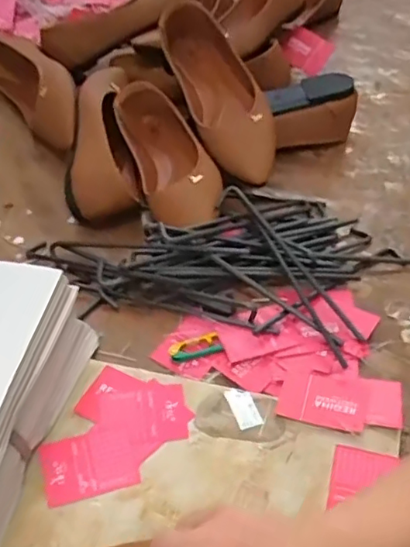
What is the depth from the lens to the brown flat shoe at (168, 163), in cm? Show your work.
Edges: (141, 81), (195, 226)
True size across the line of sight: about 18.0 cm
Apparent size = sqrt((195 - 141)^2 + (226 - 81)^2) = 155 px
Focal length: about 580 px
Depth = focal length * true size / apparent size = 580 * 18.0 / 155 = 67.4 cm
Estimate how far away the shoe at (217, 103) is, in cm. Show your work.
Edges: (176, 3), (265, 183)
True size across the line of sight: about 23.5 cm
Apparent size = sqrt((265 - 176)^2 + (183 - 3)^2) = 201 px
Depth = focal length * true size / apparent size = 580 * 23.5 / 201 = 67.8 cm
